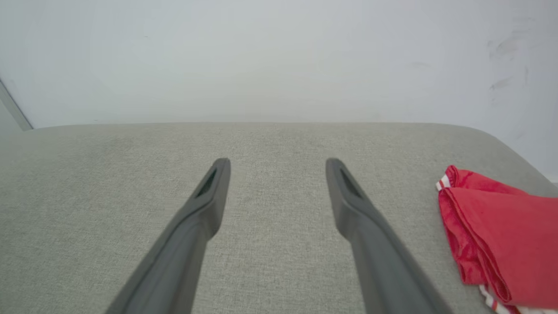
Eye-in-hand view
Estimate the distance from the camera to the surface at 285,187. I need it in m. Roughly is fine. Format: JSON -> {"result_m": 0.32}
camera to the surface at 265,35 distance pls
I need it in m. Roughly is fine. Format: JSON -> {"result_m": 0.55}
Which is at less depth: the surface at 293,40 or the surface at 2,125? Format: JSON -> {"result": "surface at 293,40"}
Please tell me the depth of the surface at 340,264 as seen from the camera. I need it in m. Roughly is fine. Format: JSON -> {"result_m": 0.24}
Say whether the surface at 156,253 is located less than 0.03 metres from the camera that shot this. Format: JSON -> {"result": false}
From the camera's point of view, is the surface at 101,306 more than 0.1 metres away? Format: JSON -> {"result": true}
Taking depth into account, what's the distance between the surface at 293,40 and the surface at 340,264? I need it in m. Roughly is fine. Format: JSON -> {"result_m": 0.49}
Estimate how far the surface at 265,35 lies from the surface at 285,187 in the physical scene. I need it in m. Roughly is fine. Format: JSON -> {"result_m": 0.40}
